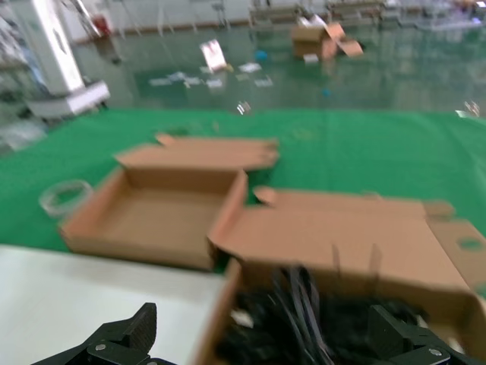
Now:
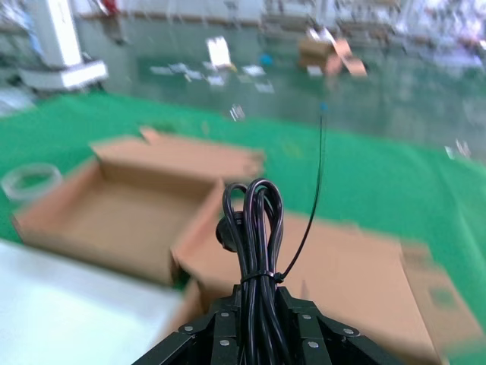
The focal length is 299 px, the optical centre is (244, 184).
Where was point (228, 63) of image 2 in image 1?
[223, 64]
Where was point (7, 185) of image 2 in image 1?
[44, 203]
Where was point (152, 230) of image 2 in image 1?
[184, 224]
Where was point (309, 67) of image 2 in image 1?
[305, 55]
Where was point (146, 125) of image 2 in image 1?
[160, 132]
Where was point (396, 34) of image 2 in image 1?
[388, 9]
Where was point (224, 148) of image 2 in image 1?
[238, 142]
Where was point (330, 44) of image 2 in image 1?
[323, 29]
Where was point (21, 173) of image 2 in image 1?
[55, 191]
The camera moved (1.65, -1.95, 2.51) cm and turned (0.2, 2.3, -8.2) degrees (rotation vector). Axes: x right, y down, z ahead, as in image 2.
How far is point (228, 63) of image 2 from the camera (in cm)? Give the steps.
Match in image 1: (223, 64)
Lens distortion: small
With the camera's turn undone = (223, 64) rotated by (-0.2, -2.3, 8.2) degrees = (228, 62)
Parallax in y = 62 - 63 = -1 px, too small to triangulate
Depth by eye ≈ 429.1 cm
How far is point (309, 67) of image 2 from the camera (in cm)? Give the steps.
Match in image 1: (305, 55)
Lens distortion: small
With the camera's turn undone = (305, 55) rotated by (-0.2, -2.3, 8.2) degrees = (310, 66)
Parallax in x = 310 - 309 = 1 px, too small to triangulate
Depth by eye ≈ 425.2 cm
